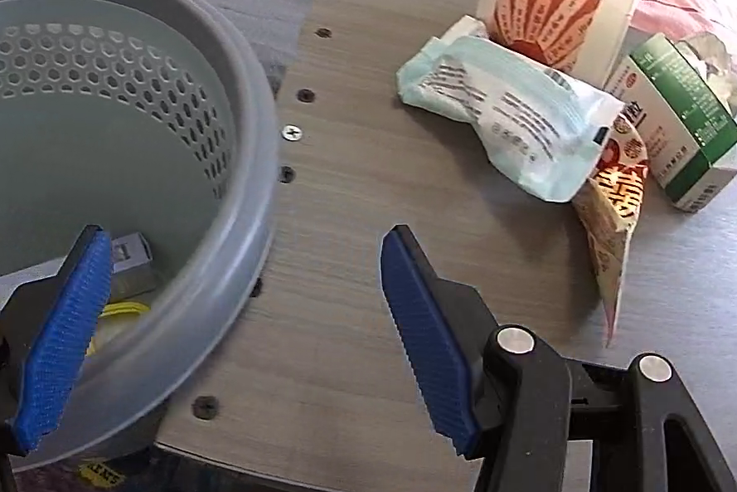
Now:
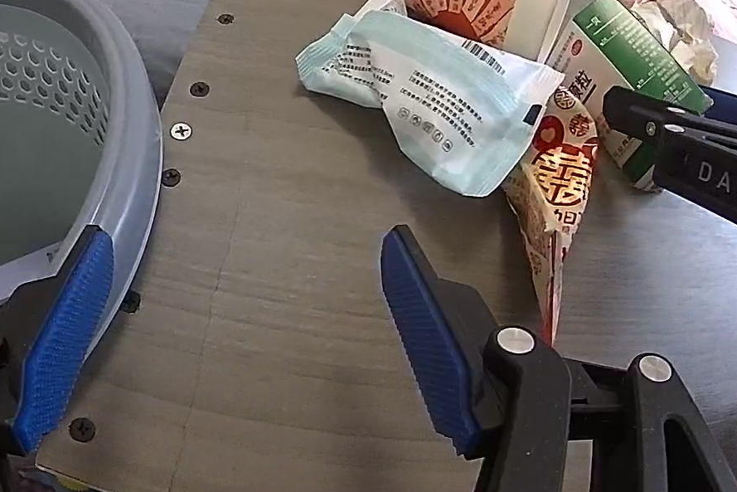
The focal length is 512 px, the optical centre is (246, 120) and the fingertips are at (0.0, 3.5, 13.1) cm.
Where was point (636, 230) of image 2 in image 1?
[675, 244]
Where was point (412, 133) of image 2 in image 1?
[501, 145]
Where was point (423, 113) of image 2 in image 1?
[512, 128]
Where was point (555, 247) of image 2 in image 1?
[618, 251]
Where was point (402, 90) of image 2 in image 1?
[494, 107]
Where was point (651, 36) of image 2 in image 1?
[695, 73]
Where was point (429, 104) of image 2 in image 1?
[517, 120]
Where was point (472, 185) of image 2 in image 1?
[552, 193]
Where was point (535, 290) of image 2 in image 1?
[599, 290]
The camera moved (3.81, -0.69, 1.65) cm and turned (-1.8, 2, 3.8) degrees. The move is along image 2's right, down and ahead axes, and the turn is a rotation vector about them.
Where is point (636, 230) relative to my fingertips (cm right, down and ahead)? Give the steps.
Match in image 1: (675, 244)
Lens distortion: too large to triangulate
Depth by eye ≈ 17.2 cm
Right of the camera ≈ 17.1 cm
Down from the camera ≈ 4.8 cm
Offset = (right, down, depth) − fingertips = (17.1, 4.8, 17.2) − (0.0, 3.5, 13.1) = (17.1, 1.3, 4.1) cm
If I closed now, would that point be between the fingertips? no
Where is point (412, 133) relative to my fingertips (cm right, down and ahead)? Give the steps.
Match in image 1: (501, 145)
Lens distortion: too large to triangulate
Depth by eye ≈ 17.4 cm
Right of the camera ≈ 5.9 cm
Down from the camera ≈ 0.5 cm
Offset = (right, down, depth) − fingertips = (5.9, 0.5, 17.4) − (0.0, 3.5, 13.1) = (5.9, -3.0, 4.3) cm
If I closed now, would that point be between the fingertips? no
